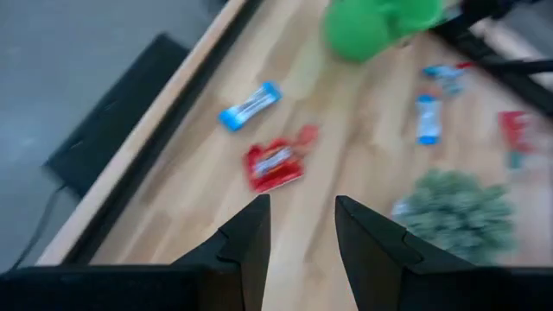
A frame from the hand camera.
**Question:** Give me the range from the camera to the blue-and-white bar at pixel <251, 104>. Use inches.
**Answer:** 15.5

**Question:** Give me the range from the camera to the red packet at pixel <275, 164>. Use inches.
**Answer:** 14.9

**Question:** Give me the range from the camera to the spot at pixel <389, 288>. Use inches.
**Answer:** 2.6

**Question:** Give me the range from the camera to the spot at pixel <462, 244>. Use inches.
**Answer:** 12.6

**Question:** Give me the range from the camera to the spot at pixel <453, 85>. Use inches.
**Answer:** 22.5

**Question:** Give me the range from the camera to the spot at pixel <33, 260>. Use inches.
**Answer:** 36.4

